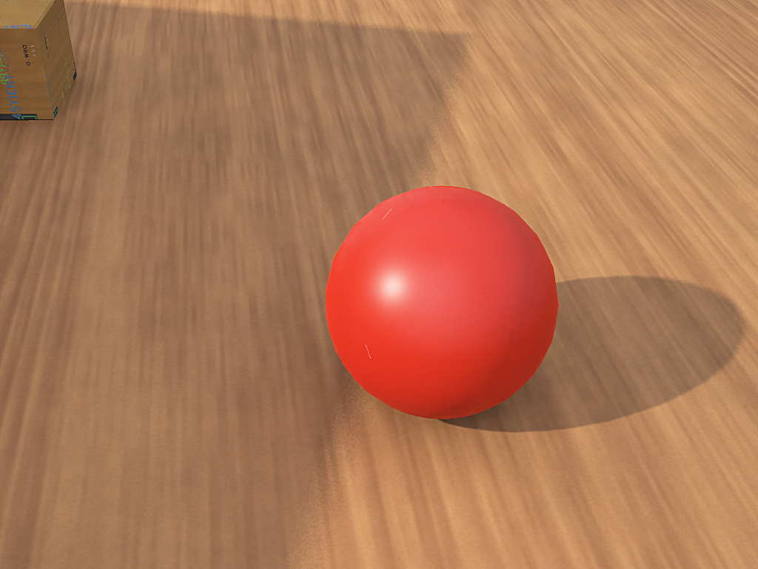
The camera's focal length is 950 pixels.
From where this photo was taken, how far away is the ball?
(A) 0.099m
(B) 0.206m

B

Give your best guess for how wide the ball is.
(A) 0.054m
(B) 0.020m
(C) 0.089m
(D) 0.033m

A

